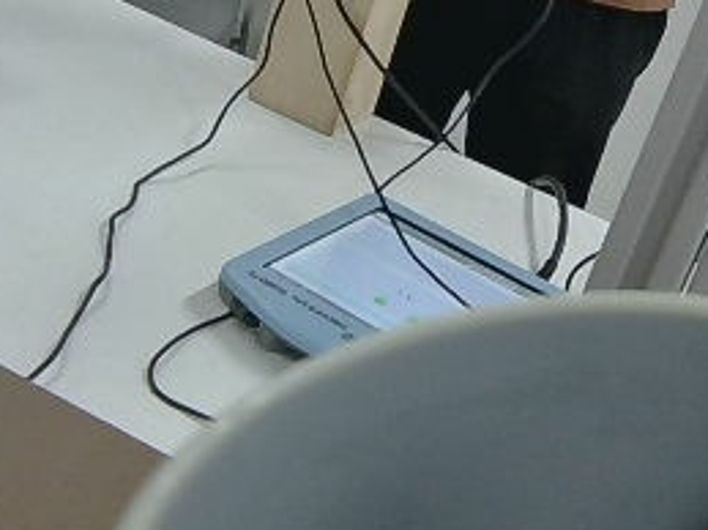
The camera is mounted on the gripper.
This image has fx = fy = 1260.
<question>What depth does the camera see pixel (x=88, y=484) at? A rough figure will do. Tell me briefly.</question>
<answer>Along the camera's viewing axis, pixel (x=88, y=484) is 0.54 metres out.</answer>
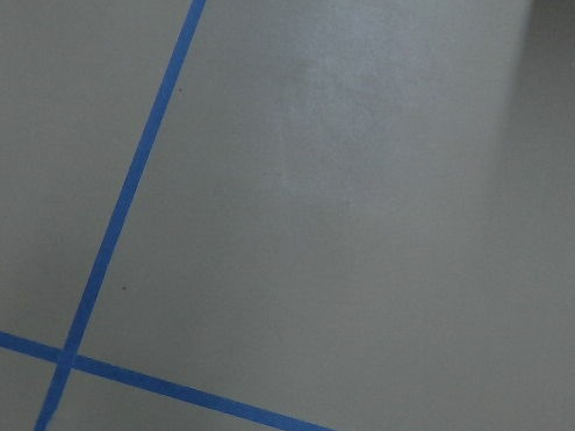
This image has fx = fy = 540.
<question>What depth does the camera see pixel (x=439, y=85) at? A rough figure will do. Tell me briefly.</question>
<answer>Along the camera's viewing axis, pixel (x=439, y=85) is 0.42 metres out.</answer>
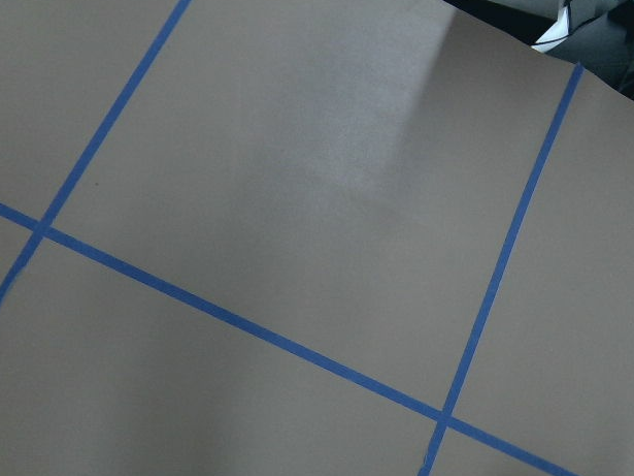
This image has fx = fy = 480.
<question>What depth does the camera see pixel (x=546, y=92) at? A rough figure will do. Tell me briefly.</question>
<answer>Along the camera's viewing axis, pixel (x=546, y=92) is 0.52 metres out.</answer>
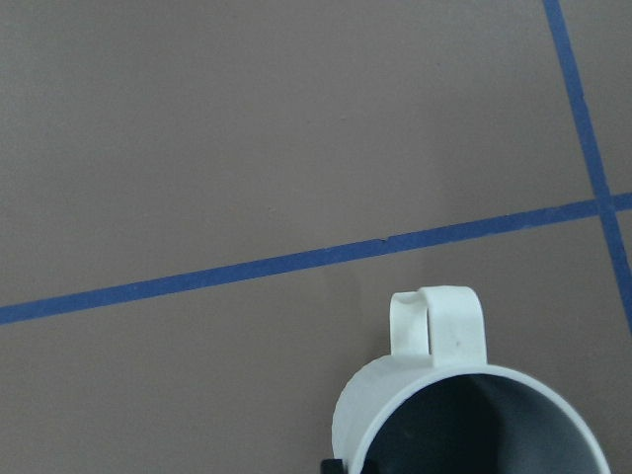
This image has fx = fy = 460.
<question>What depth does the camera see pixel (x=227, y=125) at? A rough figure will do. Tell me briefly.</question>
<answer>Along the camera's viewing axis, pixel (x=227, y=125) is 0.28 metres out.</answer>
